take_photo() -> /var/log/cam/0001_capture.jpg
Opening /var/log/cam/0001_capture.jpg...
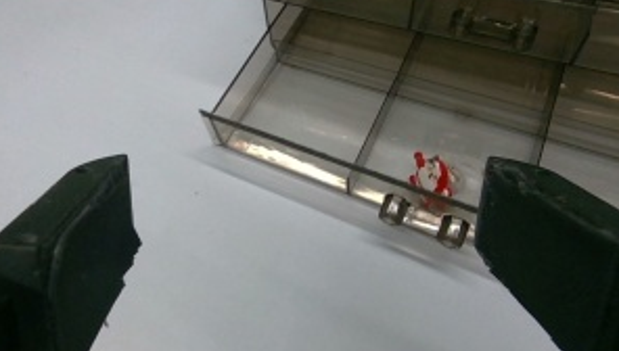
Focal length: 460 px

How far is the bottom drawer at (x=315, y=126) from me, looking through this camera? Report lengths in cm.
24.3
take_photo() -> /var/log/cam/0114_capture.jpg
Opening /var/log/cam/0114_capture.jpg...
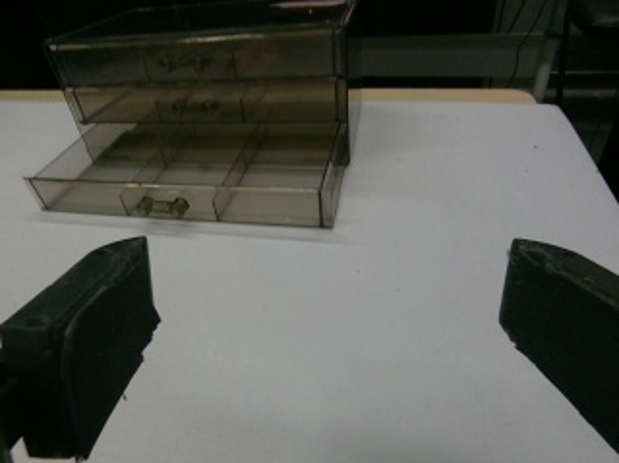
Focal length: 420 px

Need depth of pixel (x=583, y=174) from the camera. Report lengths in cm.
29.9
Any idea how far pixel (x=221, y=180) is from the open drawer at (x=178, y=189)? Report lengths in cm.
5.9
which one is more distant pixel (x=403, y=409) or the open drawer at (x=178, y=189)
open drawer at (x=178, y=189)
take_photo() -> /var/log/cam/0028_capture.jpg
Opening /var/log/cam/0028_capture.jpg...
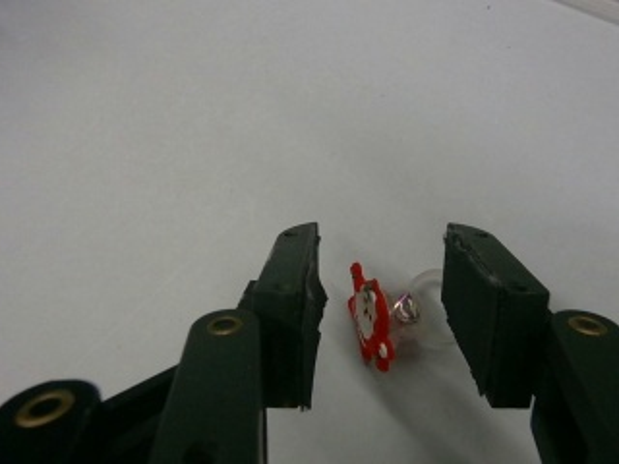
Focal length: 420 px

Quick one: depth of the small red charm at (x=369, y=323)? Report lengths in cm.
9.2
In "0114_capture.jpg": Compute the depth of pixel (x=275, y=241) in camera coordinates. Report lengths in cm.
26.8
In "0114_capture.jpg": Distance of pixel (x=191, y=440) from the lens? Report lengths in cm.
16.9
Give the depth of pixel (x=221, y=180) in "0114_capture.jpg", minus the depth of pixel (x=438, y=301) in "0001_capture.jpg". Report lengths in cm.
13.5
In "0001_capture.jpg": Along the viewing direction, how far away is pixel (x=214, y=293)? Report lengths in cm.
20.1
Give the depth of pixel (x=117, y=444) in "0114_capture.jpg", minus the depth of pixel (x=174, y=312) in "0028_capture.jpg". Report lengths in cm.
3.6
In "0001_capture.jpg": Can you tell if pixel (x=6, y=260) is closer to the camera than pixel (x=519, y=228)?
yes
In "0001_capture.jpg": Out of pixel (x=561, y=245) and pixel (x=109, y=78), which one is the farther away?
pixel (x=109, y=78)
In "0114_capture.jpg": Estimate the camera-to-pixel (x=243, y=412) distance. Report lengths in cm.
17.8
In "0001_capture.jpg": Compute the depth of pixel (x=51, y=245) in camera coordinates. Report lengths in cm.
6.2
